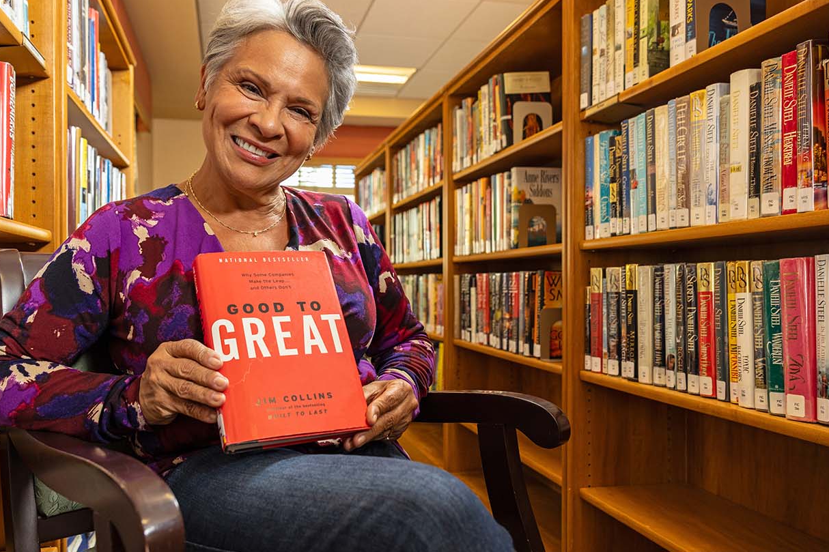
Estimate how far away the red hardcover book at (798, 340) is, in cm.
119.6
